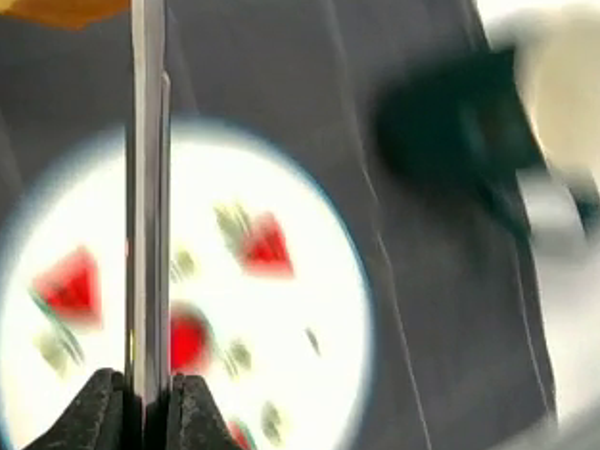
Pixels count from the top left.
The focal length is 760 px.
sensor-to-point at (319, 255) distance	0.416 m
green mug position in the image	(522, 108)
